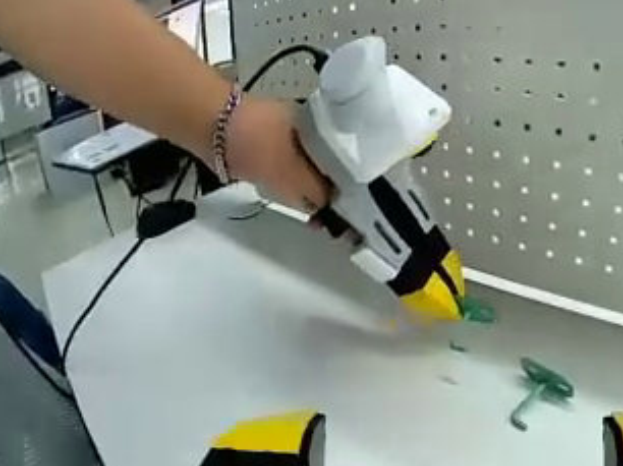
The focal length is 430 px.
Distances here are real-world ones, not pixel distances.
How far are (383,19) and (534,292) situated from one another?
283 mm

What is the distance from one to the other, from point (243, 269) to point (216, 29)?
5.255 m

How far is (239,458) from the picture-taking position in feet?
0.291

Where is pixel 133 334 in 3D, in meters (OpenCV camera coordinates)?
(-0.188, 0.100, 0.406)

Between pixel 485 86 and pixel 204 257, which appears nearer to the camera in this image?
pixel 485 86

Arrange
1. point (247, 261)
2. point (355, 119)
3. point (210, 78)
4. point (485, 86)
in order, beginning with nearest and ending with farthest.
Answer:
1. point (355, 119)
2. point (210, 78)
3. point (485, 86)
4. point (247, 261)

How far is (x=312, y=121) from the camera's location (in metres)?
0.247

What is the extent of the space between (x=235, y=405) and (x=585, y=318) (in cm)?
29.0

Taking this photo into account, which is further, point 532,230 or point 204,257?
point 204,257

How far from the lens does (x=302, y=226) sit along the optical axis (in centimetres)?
56.2

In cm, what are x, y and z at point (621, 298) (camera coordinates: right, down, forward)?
(23.8, 5.5, 27.1)

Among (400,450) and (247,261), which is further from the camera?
(247,261)

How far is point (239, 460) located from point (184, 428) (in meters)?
0.235

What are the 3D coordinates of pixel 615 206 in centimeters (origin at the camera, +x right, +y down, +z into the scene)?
(21.4, -1.8, 25.1)

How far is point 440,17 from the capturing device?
12.06 inches

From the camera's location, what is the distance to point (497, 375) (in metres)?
0.274

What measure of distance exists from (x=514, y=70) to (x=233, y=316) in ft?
1.076

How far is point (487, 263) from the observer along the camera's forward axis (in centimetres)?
36.8

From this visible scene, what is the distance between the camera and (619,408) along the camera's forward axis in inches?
8.35

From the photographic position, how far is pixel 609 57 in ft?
0.707

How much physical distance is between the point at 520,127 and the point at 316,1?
0.257 m

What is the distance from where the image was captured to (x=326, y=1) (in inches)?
15.73

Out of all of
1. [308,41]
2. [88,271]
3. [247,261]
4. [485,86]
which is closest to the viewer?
[485,86]
